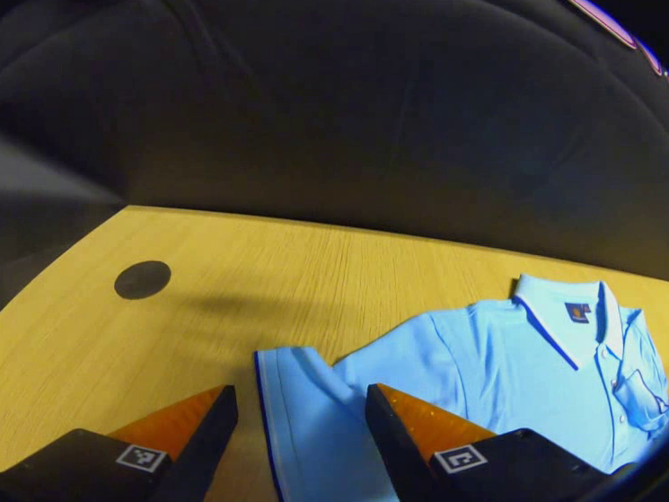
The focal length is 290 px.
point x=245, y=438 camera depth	12 cm
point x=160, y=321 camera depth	17 cm
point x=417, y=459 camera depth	7 cm
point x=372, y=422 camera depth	12 cm
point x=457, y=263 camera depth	26 cm
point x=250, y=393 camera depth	14 cm
